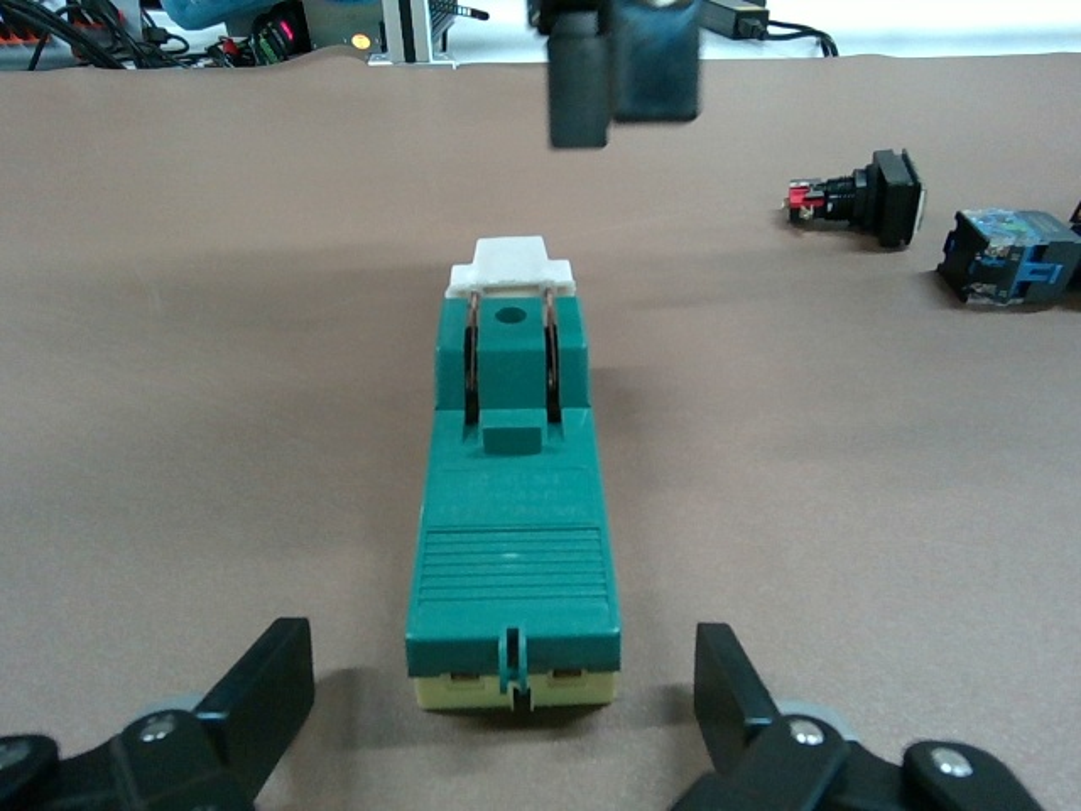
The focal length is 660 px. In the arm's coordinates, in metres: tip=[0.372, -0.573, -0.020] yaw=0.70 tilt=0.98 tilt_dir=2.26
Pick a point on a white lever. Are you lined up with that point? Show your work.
White lever: at (510, 264)
Going straight down, the gripper lands at: (504, 660)
Error right in the image: about 0.000 m
Error up in the image: about 0.099 m
Image right, in the arm's axes = (cos(yaw), sin(yaw)) = (cos(0.70), sin(0.70)) = (0.765, 0.644)
Image up, in the arm's axes = (-sin(yaw), cos(yaw)) = (-0.644, 0.765)
Move = error right * image right + error up * image up = 0.000 * (0.765, 0.644) + 0.099 * (-0.644, 0.765) = (-0.064, 0.076) m
New position = tip + move = (0.372, -0.573) + (-0.064, 0.076) = (0.308, -0.497) m
Length of the move = sqrt((-0.064)^2 + 0.076^2) = 0.099 m
Lined up (within 0.02 m)? 0.099 >= 0.02, so no
